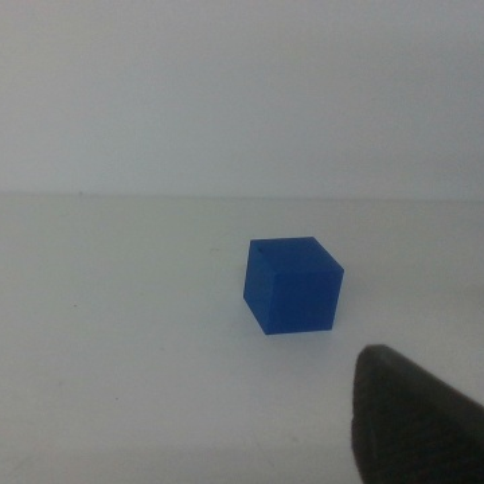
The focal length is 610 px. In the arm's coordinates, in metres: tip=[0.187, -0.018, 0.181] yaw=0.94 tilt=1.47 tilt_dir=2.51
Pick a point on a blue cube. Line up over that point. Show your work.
Blue cube: at (293, 284)
Going straight down, the gripper lands: below the picture
Offset right in the picture ~ 0.099 m
Offset up in the picture ~ 0.272 m
Picture right, in the arm's axes = (cos(yaw), sin(yaw)) = (cos(0.94), sin(0.94)) = (0.590, 0.808)
Picture up, in the arm's axes = (-sin(yaw), cos(yaw)) = (-0.808, 0.590)
Move = offset right * picture right + offset up * picture up = 0.099 * (0.590, 0.808) + 0.272 * (-0.808, 0.590) = (-0.161, 0.240) m
New position = tip + move = (0.187, -0.018) + (-0.161, 0.240) = (0.026, 0.222) m
Distance to move = sqrt((-0.161)**2 + 0.240**2) = 0.289 m
Lined up to begin with (within 0.02 m)? 0.289 >= 0.02, so no
